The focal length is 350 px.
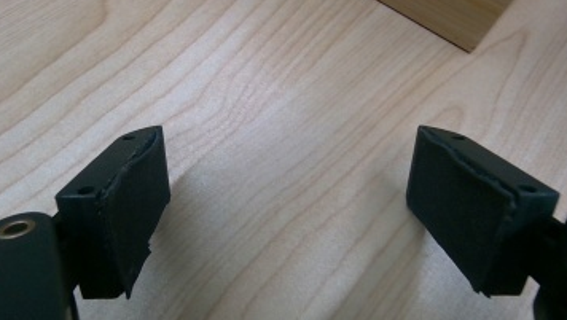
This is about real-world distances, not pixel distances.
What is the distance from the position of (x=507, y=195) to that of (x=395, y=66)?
0.239 feet

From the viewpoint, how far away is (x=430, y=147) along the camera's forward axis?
0.085 m

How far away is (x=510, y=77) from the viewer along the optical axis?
127mm

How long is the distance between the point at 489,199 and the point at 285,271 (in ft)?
0.170

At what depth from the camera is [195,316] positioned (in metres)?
0.088

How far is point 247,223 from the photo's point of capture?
9.9 cm

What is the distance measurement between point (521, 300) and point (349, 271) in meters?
0.045

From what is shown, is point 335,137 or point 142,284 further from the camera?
point 335,137

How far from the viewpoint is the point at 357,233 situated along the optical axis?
0.099m

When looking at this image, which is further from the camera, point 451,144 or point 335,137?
point 335,137

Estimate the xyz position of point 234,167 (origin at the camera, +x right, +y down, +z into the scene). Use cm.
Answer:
(-1.5, 0.2, 10.6)

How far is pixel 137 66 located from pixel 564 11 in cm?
16.7

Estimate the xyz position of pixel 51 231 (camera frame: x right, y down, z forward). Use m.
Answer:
(-0.041, 0.013, 0.059)

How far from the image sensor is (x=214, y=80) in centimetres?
11.9

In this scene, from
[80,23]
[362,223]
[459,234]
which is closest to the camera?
[459,234]

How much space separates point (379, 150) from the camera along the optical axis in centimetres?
11.1

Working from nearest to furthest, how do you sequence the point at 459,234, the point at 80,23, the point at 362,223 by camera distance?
the point at 459,234 → the point at 362,223 → the point at 80,23

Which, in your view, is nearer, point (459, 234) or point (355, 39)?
point (459, 234)

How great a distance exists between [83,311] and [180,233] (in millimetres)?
31

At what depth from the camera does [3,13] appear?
0.419 ft

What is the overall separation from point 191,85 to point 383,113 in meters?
0.065

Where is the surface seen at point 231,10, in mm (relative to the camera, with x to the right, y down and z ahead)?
(-20, -58, 133)

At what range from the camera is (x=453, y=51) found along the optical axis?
0.130m
